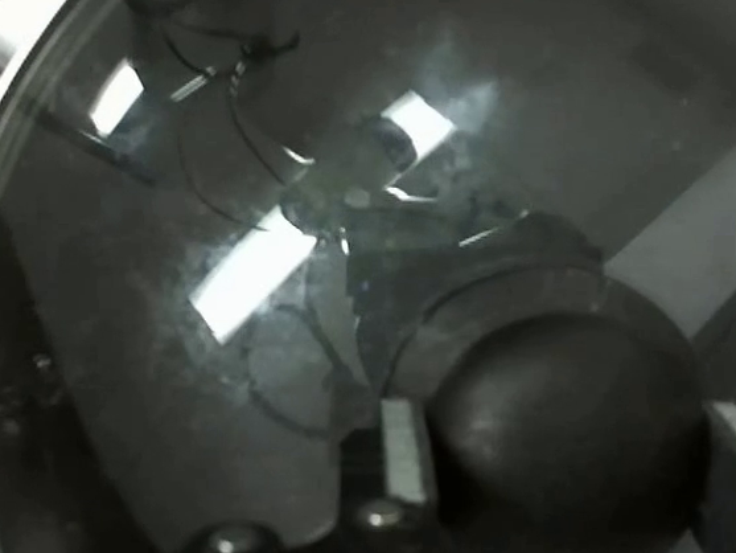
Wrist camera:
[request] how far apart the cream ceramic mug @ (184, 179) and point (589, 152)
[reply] I don't see the cream ceramic mug anywhere in the frame.
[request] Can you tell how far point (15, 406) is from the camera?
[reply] 209 millimetres
